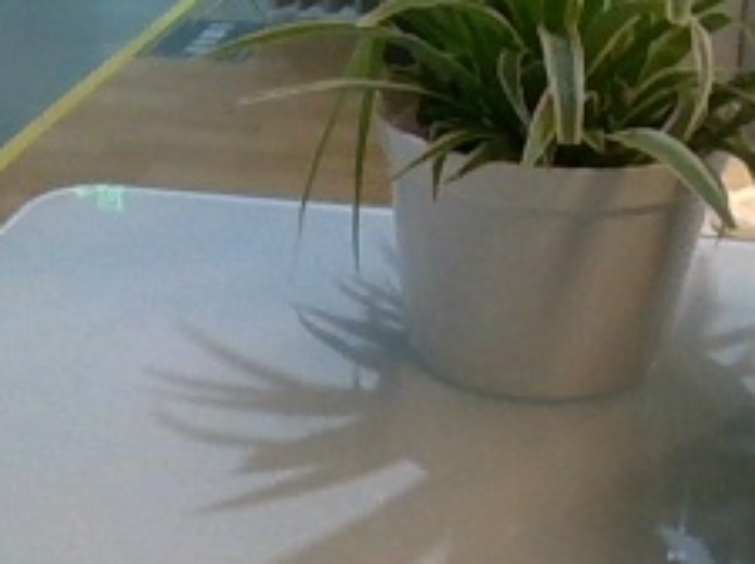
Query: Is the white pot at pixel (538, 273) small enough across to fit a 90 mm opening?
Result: no
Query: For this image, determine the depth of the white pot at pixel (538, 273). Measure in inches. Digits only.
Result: 24.4
